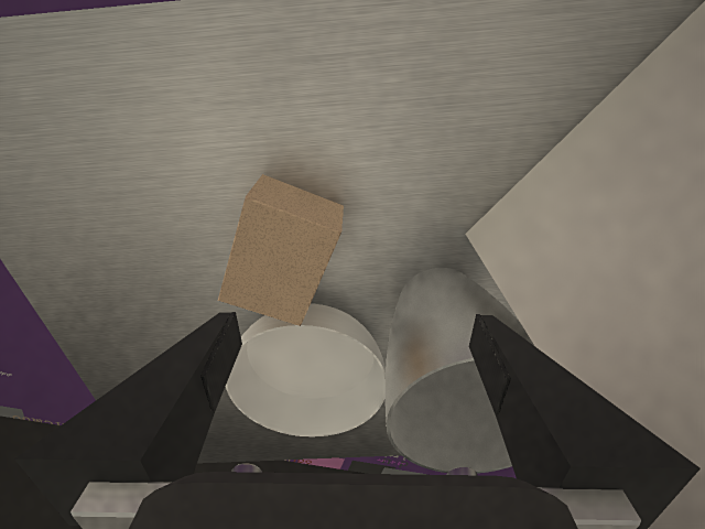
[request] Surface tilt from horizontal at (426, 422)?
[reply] Approximately 84 degrees.
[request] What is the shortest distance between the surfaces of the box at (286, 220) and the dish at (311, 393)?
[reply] Approximately 0.004 m.
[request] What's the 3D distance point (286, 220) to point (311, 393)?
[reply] Approximately 0.195 m.
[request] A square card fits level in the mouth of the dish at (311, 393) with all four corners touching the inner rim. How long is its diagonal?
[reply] Approximately 0.122 m.
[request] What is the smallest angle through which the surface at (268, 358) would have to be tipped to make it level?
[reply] Approximately 0 degrees.
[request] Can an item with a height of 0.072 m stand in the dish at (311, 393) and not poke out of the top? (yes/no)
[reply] No.
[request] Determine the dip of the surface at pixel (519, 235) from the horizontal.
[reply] Approximately 90 degrees.
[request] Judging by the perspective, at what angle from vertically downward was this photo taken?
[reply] Approximately 31 degrees.
